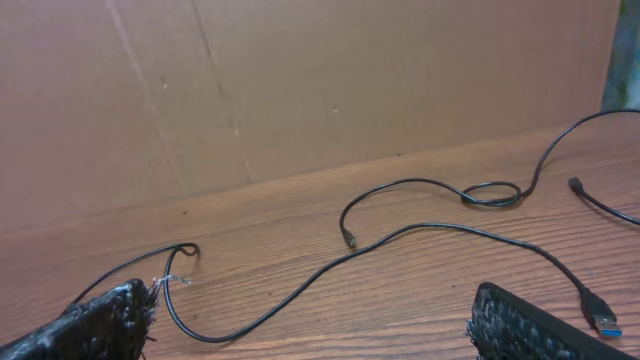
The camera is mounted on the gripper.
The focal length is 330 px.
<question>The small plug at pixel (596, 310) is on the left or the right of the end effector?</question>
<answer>right</answer>
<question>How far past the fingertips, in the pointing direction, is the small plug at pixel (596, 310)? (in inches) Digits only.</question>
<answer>4.7</answer>
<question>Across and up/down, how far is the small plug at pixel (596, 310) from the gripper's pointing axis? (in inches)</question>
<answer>8.8 to the right; 5.2 down</answer>
